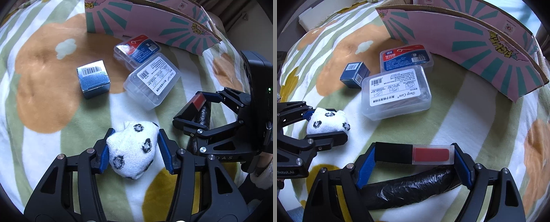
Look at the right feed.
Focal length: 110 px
what depth is the soft flower-patterned blanket seen at column 473, row 111 at
Roughly is fine.
=> 131 mm
the depth at the lipstick seen at column 413, row 154? Roughly is fine.
=> 102 mm
depth from camera for the floss cases seen at column 394, row 92
Roughly is fine.
=> 116 mm
Estimate the real-world distance between the soft flower-patterned blanket seen at column 473, row 111 and the pink box seen at column 465, row 46. Roughly is fine.
=> 95 mm
